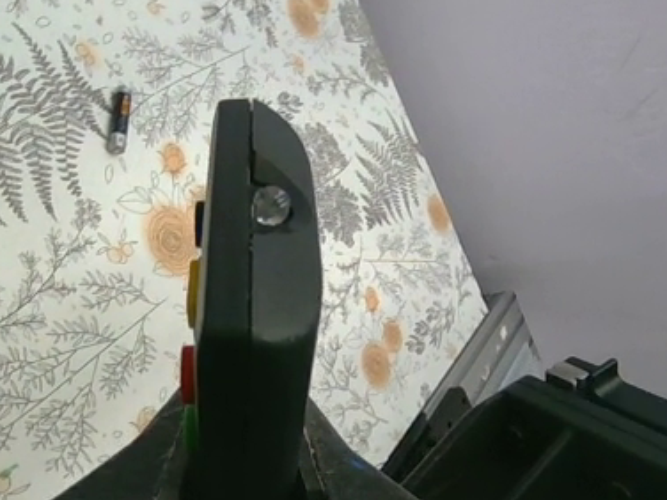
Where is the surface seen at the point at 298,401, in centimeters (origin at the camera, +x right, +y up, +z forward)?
(-0.4, -1.8, 8.0)

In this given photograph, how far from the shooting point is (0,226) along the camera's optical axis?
33.4 centimetres

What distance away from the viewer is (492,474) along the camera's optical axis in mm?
176

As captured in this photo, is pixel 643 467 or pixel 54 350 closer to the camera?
pixel 643 467

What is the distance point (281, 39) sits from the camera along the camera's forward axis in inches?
22.85

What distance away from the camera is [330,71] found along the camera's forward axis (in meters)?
0.631

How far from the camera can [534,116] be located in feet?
2.385

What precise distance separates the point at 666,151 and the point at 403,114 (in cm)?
24.4

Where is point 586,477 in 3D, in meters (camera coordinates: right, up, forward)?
(0.059, -0.054, 0.166)

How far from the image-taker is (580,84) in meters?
0.698

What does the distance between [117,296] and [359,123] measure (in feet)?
1.098

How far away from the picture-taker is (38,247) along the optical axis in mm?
348

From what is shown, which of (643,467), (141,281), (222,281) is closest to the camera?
(222,281)

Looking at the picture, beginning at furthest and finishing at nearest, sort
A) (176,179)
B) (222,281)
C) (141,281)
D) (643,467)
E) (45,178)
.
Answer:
(176,179) → (141,281) → (45,178) → (643,467) → (222,281)

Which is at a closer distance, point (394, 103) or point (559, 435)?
point (559, 435)

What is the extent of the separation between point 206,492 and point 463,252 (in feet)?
2.254

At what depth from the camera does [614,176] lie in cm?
71.6

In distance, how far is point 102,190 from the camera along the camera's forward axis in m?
0.392

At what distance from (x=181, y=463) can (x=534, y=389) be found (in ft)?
0.379

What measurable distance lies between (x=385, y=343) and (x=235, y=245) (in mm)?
521

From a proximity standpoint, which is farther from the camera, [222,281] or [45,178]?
[45,178]

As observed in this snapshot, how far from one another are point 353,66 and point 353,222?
161 millimetres

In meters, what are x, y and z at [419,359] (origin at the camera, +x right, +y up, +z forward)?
(0.076, -0.098, 0.628)
